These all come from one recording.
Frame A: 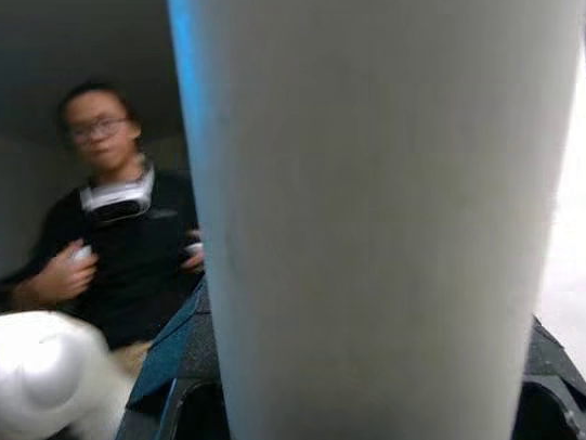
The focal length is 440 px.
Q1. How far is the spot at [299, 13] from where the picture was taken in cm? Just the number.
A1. 4.4

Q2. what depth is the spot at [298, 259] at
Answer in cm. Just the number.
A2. 5.2

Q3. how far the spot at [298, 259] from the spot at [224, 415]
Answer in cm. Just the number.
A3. 2.9

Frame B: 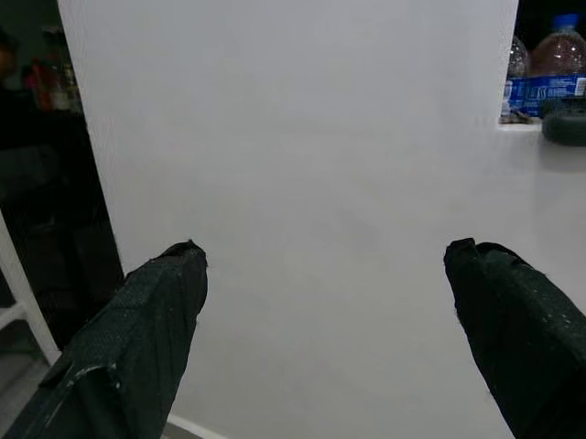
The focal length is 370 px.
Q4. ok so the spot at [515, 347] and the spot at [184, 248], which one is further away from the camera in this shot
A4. spot at [184, 248]

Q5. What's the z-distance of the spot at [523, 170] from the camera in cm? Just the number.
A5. 42.5

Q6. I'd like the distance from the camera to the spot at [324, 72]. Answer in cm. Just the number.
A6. 48.1

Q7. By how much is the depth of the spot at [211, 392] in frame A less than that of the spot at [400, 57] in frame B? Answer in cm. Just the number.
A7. 37.4

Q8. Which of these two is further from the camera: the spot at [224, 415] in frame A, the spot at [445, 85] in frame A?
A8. spot at [224, 415] in frame A

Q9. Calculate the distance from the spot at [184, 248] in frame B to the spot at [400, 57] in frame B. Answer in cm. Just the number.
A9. 42.0

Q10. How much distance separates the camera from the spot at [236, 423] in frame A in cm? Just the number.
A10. 6.3

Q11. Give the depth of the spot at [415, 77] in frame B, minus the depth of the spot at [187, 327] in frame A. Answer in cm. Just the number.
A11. 36.1

